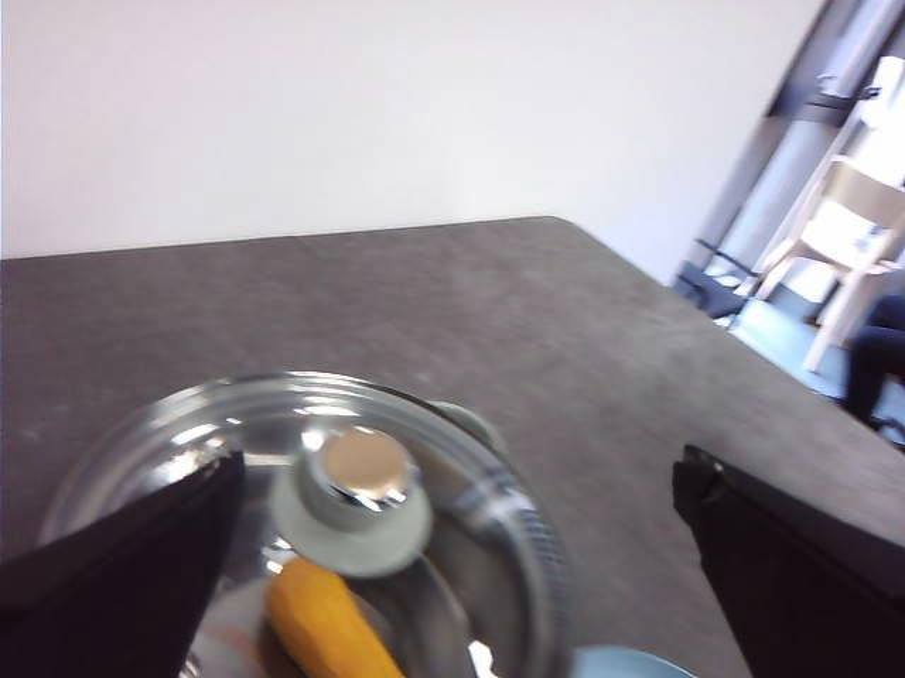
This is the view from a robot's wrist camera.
How far forward is the lid @ (185, 425), measured from the fingertips along where the gripper points, in mm? Answer in JSON. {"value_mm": 190}
How big is the sideways gap from the hand to the lid @ (185, 425), and which way, in mm? Answer in JSON. Positive means right. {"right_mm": -147}
